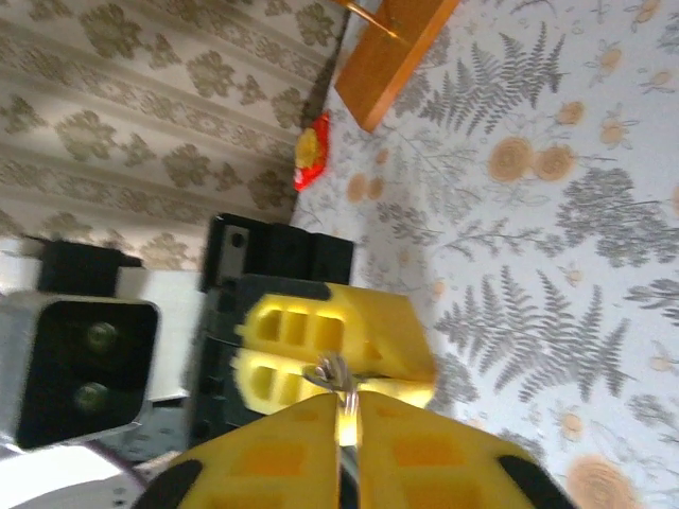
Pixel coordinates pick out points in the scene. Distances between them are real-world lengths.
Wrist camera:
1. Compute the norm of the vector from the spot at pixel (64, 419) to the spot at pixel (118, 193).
About 55.1 centimetres, straight-line.
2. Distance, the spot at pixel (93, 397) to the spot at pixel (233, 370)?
Roughly 4.4 centimetres.
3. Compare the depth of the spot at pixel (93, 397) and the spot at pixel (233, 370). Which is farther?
I'd go with the spot at pixel (233, 370).
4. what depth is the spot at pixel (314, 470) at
Roughly 6.2 centimetres from the viewpoint.
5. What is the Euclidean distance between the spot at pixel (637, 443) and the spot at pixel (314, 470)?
My estimate is 27.1 centimetres.
